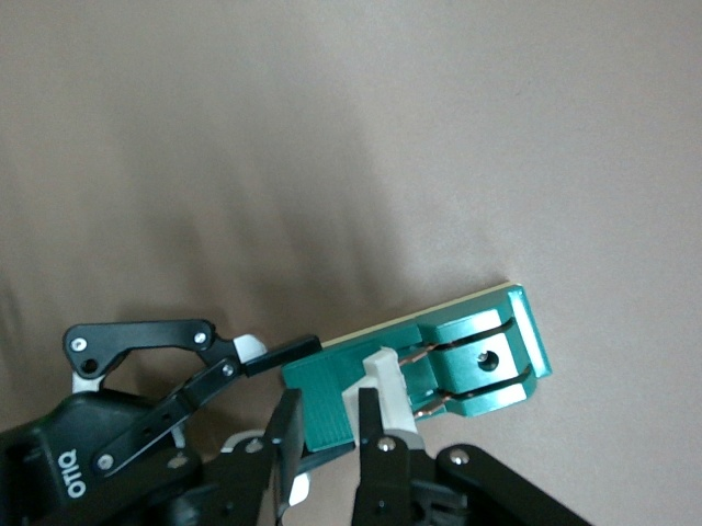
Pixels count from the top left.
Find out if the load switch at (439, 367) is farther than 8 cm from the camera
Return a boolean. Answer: True
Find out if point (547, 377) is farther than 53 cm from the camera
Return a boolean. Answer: False
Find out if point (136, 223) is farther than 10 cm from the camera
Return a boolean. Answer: True
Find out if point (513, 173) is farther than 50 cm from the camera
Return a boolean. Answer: False
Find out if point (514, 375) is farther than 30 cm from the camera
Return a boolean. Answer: False
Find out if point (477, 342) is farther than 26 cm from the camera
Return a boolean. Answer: False
